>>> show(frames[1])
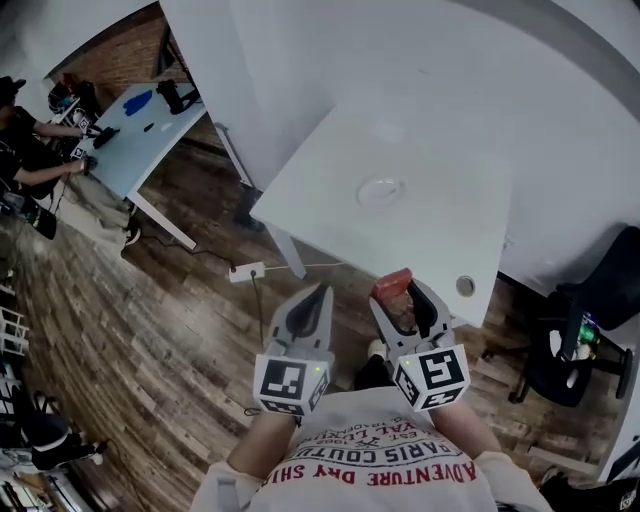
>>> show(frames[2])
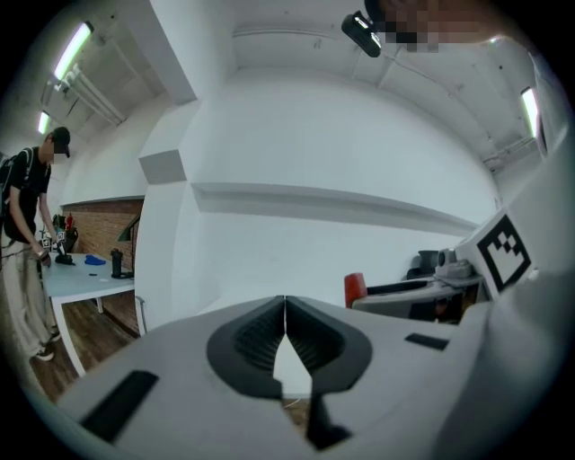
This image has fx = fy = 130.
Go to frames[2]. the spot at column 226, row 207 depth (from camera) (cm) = 89
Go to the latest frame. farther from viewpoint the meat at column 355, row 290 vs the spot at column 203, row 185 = spot at column 203, row 185
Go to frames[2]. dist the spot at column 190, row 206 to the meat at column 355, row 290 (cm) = 100
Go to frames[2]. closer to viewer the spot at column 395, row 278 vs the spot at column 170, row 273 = spot at column 170, row 273
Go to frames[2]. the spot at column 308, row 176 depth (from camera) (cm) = 76
